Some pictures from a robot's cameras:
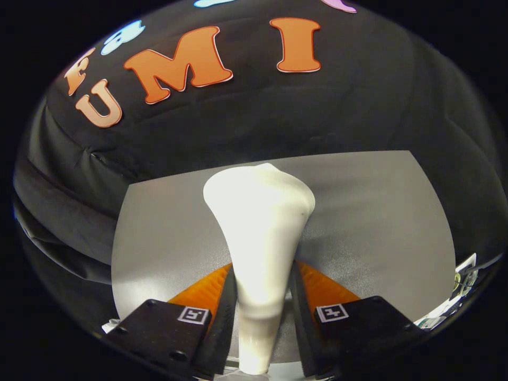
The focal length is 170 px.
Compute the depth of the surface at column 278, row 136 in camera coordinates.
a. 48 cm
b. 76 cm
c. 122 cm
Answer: b
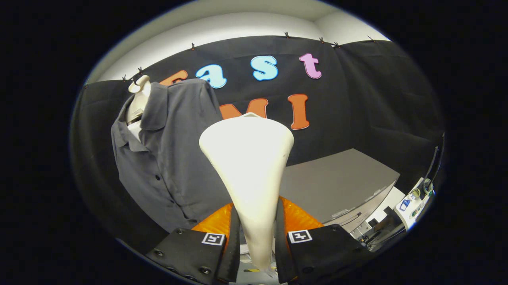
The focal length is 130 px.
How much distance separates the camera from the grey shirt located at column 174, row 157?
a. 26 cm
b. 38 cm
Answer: a
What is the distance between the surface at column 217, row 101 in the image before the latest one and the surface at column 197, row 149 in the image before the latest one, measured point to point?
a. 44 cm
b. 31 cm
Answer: b
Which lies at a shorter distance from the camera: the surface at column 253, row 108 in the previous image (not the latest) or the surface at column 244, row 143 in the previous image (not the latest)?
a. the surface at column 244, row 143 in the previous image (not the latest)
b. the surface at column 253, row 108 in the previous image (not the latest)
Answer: b
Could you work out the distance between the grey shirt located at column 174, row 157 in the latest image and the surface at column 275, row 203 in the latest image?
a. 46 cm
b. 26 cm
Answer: b
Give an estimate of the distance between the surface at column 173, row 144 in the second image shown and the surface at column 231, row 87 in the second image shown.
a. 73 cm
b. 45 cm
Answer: a
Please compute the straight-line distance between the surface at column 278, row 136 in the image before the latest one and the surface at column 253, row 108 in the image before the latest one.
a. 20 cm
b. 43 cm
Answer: a
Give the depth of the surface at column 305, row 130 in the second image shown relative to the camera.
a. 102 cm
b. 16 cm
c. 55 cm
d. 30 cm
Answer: a
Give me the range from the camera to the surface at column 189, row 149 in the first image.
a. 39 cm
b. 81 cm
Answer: b
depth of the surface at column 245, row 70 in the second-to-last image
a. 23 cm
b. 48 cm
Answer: b
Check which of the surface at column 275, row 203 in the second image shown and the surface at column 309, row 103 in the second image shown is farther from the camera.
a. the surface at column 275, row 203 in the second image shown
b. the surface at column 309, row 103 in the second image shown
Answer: b
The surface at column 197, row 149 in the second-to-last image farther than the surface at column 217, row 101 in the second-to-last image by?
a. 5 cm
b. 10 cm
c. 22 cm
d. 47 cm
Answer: c
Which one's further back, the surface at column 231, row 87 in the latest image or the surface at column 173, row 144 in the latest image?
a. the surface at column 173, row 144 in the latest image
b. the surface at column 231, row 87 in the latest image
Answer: b
